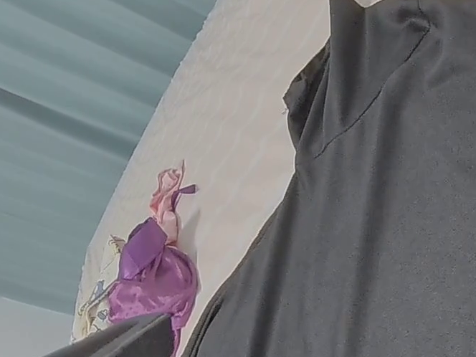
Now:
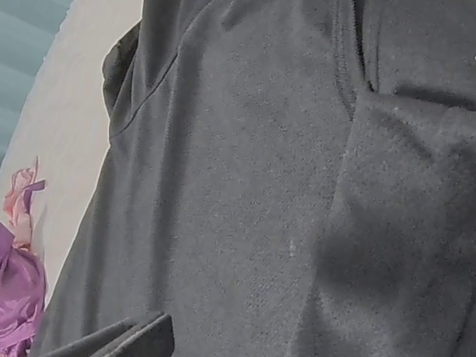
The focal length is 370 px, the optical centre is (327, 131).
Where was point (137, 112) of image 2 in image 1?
[328, 146]
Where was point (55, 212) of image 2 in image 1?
[212, 219]
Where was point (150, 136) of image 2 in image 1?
[345, 174]
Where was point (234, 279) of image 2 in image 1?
[445, 320]
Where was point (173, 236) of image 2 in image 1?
[375, 271]
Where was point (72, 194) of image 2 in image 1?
[237, 207]
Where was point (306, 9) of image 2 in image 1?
out of view
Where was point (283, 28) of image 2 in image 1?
out of view
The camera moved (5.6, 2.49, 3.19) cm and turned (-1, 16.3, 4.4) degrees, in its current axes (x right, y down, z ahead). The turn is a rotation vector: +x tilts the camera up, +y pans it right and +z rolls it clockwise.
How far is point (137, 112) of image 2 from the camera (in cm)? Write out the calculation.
Match in image 1: (328, 146)
Lens distortion: too large to triangulate
Depth by eye ~ 25.3 cm
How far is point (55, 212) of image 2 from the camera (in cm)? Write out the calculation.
Match in image 1: (212, 219)
Lens distortion: too large to triangulate
Depth by eye ~ 37.0 cm
